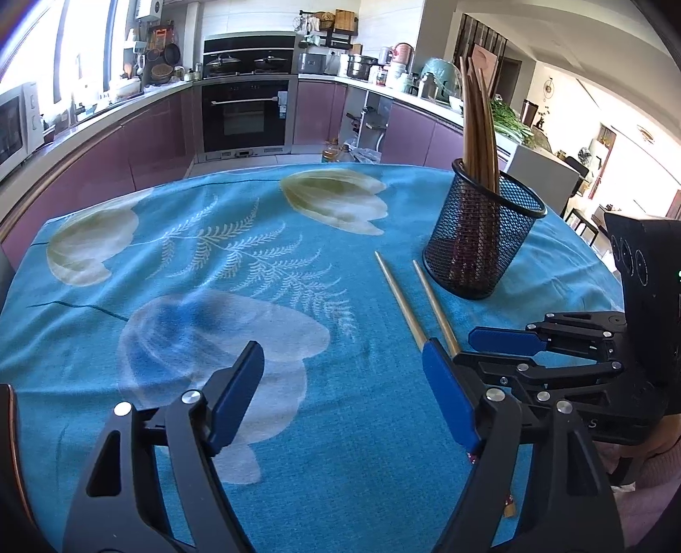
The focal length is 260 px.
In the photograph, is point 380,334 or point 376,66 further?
point 376,66

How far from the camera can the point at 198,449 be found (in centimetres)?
4.9

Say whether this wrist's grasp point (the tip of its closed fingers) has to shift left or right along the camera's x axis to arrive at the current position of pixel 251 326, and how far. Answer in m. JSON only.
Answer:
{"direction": "left", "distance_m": 0.059}

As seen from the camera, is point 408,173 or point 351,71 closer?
point 408,173

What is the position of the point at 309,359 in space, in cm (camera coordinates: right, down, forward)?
(-2.0, 5.0, 15.0)

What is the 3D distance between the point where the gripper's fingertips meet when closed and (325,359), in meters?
0.028

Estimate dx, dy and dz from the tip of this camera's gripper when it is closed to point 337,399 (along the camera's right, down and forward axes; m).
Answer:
(-0.003, 0.034, 0.004)

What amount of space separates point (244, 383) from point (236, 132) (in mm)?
2341

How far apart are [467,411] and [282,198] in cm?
24.9

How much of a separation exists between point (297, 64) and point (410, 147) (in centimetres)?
159.2

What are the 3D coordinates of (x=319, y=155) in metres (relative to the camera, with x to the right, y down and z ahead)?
(-0.224, -1.091, 2.222)

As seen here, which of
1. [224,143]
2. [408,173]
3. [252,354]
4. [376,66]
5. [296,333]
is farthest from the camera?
[224,143]

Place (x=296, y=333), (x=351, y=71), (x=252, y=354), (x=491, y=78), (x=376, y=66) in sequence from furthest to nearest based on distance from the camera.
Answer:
(x=491, y=78) > (x=351, y=71) > (x=376, y=66) > (x=296, y=333) > (x=252, y=354)

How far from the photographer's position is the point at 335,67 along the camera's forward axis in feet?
6.559

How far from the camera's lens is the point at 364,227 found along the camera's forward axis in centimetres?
25.5

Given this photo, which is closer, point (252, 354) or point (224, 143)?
point (252, 354)

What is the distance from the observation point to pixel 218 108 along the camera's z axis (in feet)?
5.386

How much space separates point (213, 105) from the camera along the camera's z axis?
1.603 m

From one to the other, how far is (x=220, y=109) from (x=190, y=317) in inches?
87.88

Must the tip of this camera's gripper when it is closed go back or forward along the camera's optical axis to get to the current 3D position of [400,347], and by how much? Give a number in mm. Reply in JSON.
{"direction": "forward", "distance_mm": 34}

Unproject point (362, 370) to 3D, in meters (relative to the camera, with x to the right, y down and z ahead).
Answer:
(0.012, 0.057, 0.150)

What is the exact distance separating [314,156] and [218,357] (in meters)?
2.355

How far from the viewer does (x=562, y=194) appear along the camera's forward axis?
2.591 ft

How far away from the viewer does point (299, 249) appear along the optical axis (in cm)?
21.7

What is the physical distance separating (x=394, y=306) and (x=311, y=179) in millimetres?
178

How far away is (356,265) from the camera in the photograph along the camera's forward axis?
21.4 centimetres

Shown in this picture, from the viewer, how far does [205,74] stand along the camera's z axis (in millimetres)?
1485
